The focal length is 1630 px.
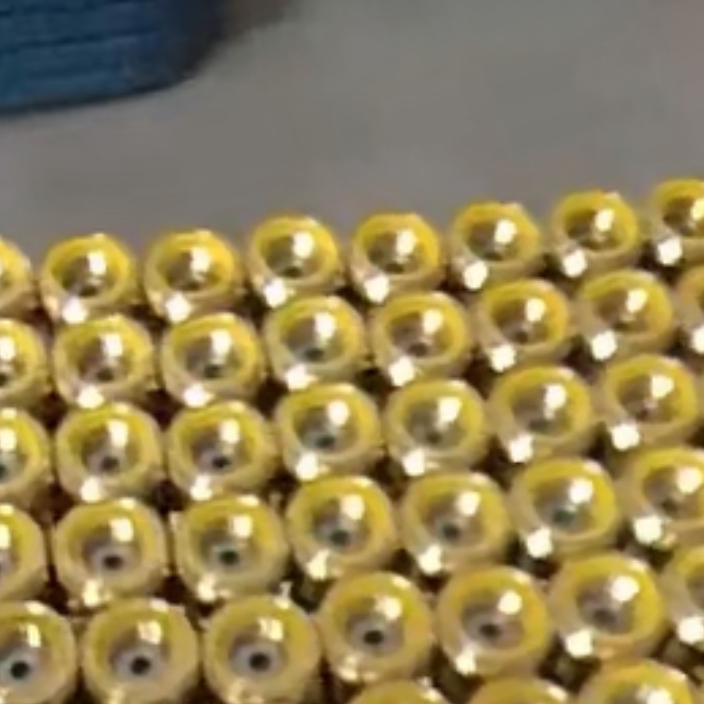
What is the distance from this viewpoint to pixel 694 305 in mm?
510

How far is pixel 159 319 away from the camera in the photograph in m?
0.495

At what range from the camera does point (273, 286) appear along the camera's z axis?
1.639ft

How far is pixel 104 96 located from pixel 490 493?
0.262m

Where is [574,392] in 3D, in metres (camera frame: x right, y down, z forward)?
(0.066, 0.012, 0.489)

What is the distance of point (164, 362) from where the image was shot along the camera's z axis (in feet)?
1.585

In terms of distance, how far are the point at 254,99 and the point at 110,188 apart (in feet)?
0.230

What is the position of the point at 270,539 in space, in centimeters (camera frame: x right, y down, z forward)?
(-2.3, 5.2, 44.8)

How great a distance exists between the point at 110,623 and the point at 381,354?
0.384 feet

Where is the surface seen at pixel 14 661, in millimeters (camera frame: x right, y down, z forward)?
(-90, 83, 427)

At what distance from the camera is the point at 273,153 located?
25.63 inches

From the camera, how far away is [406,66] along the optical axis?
653 millimetres

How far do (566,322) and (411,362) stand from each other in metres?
0.051

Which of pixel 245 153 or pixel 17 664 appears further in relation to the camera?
pixel 245 153

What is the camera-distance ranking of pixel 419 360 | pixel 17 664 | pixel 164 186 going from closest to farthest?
pixel 17 664 < pixel 419 360 < pixel 164 186

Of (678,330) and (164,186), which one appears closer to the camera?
(678,330)

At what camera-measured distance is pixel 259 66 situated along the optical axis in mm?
656

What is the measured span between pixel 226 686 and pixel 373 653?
4.4cm

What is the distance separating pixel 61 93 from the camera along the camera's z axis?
62.4cm

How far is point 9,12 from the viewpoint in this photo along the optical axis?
1.904ft

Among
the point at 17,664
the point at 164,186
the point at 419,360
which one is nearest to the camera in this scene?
the point at 17,664

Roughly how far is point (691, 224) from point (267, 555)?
183 millimetres

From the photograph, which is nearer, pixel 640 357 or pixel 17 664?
pixel 17 664
